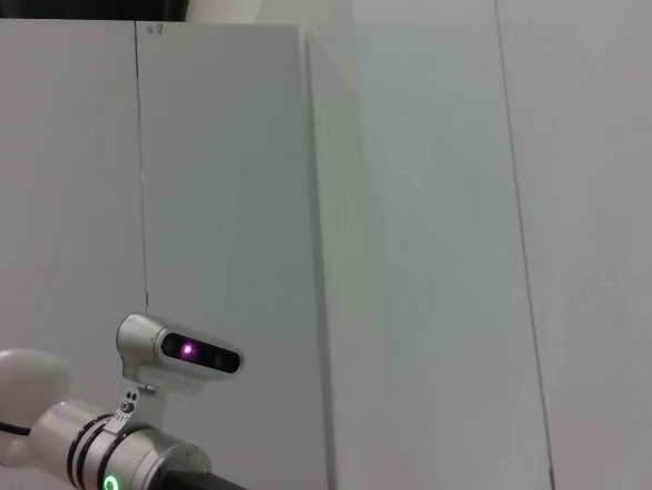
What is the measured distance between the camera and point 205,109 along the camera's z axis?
142.1 cm

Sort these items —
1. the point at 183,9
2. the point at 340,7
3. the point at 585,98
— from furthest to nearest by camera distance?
the point at 183,9 → the point at 340,7 → the point at 585,98

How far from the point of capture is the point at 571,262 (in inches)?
23.57

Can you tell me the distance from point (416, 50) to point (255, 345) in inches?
28.13

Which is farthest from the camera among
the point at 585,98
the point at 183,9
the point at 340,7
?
the point at 183,9

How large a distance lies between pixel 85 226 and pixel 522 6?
3.250 feet

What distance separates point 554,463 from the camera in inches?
25.13

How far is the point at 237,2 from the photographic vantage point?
2.15 metres

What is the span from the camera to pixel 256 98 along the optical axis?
1437 mm

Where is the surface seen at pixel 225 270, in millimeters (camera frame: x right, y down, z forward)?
(-205, 52, 1376)

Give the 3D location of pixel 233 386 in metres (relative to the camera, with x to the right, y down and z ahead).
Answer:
(-0.184, 0.282, 1.345)

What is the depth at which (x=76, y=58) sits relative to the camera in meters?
1.41

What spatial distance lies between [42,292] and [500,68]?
1.01 meters

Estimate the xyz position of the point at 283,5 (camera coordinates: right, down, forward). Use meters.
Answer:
(-0.099, -0.562, 1.589)

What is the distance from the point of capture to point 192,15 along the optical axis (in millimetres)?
3258

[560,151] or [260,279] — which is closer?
[560,151]

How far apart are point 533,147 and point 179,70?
972mm

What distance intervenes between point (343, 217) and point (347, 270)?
0.10 meters

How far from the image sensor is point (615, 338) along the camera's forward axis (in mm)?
549

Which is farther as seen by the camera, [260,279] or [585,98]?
[260,279]

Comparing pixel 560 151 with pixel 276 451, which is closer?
pixel 560 151

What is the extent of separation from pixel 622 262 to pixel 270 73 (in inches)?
41.30

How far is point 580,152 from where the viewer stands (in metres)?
0.58
